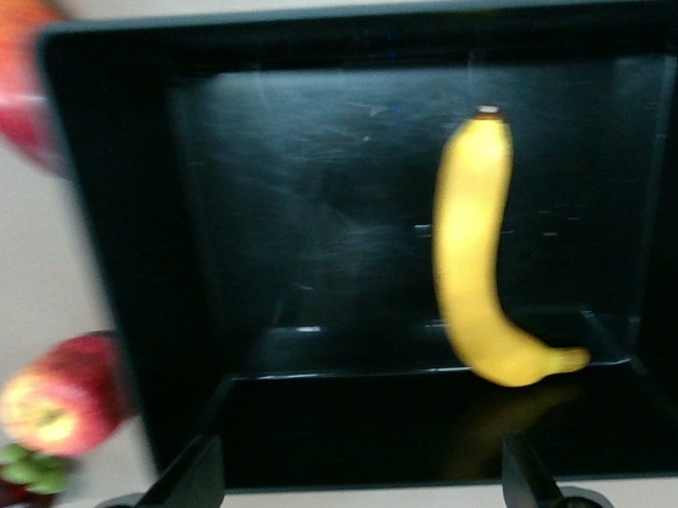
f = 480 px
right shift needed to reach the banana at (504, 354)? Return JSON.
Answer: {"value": true}
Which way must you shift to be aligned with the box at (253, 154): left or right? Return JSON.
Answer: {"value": "left"}
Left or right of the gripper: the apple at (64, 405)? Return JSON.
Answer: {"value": "left"}
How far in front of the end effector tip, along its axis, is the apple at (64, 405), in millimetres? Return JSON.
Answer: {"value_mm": 125}
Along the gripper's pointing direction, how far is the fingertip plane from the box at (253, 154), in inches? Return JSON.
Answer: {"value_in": 5.7}
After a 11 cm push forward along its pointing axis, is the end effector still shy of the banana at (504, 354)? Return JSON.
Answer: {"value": true}
